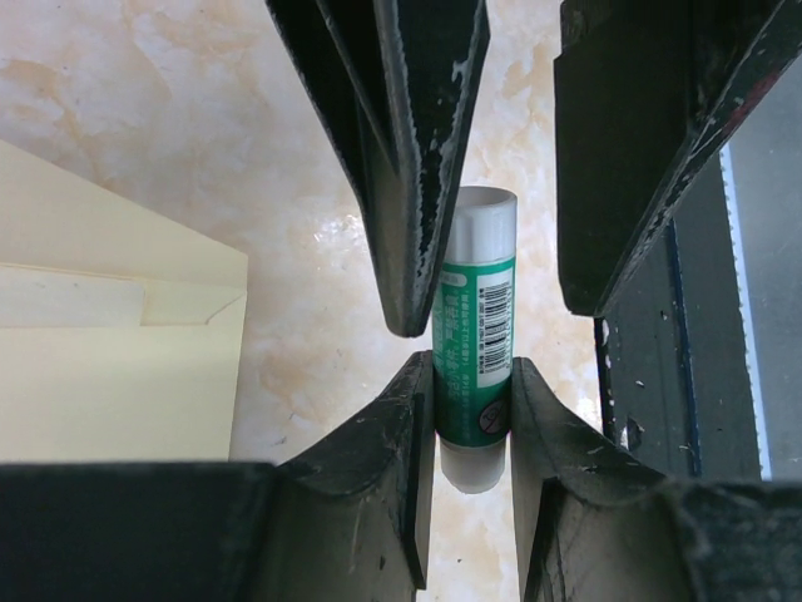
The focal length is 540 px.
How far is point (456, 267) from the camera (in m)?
0.114
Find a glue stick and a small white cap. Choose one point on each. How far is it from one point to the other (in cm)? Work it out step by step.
Glue stick: pixel (475, 289), depth ≈ 11.6 cm
Small white cap: pixel (471, 464), depth ≈ 13.5 cm
Gap across the image ≈ 4.3 cm
Depth gap = 13.5 - 11.6 = 1.9 cm
Total distance = √(gap across the image² + depth gap²) = √(4.3² + 1.9²) = 4.7 cm
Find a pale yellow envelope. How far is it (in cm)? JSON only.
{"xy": [88, 295], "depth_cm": 21.8}
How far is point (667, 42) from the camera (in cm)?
9.8
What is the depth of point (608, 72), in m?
0.113
